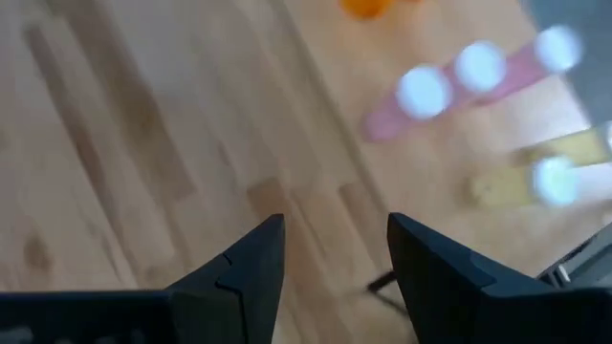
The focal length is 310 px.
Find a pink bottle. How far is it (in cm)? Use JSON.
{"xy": [434, 90], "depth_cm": 15.7}
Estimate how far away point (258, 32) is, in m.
0.361
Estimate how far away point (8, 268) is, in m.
0.278
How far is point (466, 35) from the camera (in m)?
0.241
